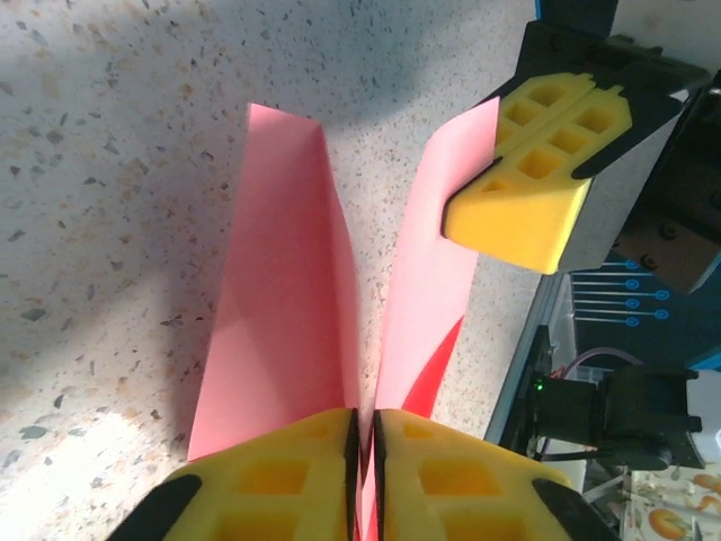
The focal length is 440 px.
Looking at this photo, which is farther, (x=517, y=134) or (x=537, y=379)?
(x=537, y=379)

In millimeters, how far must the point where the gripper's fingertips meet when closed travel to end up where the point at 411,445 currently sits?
23

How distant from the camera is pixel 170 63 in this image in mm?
124

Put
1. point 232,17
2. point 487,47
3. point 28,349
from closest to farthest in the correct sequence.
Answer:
point 28,349 → point 232,17 → point 487,47

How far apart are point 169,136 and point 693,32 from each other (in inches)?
6.65

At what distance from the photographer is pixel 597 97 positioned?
0.440 ft

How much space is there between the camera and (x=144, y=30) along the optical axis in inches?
4.61

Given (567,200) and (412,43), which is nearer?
(567,200)

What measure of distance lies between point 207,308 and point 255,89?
7.6 cm

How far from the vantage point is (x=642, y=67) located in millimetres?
136

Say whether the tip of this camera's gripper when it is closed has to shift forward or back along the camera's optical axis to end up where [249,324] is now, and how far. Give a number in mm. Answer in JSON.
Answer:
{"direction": "forward", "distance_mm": 51}

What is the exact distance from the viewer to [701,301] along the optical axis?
2.100 feet

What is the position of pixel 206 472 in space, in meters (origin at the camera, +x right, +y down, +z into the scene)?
(-0.023, 0.030, 0.064)

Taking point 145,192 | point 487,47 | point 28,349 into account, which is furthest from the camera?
point 487,47

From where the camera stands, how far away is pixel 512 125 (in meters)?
0.139

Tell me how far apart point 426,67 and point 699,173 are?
0.165 metres

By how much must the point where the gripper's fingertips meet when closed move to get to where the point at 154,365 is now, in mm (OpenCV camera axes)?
(-59, -7, 29)

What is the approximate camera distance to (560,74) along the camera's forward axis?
14.7 centimetres

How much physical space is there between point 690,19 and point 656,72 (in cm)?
2.9

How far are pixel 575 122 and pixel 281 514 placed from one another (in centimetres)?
13.2

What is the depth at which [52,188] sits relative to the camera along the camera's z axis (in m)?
0.100

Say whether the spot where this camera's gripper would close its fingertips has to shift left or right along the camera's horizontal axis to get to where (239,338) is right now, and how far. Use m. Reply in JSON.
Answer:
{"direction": "left", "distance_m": 0.040}

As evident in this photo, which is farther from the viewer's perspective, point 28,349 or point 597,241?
point 597,241

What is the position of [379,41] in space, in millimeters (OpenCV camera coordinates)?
(9, -113, 216)

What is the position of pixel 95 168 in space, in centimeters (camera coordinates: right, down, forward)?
(-6.6, -2.5, 10.8)

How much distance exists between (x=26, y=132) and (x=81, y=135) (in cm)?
1.1

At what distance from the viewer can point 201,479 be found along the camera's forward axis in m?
0.063
